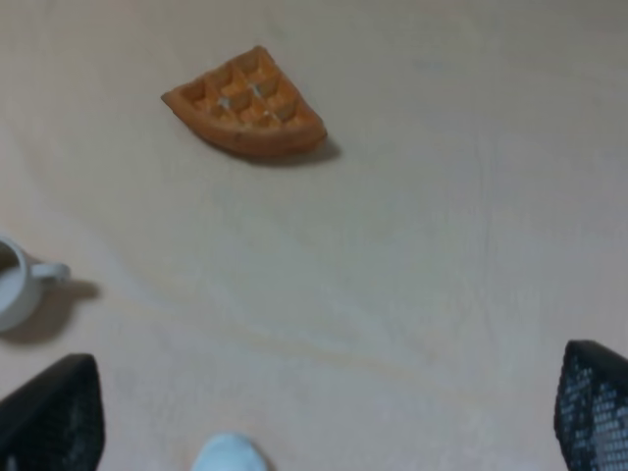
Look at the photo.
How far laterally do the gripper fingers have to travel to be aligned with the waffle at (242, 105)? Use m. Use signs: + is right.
-0.043
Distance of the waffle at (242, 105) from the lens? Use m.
0.413
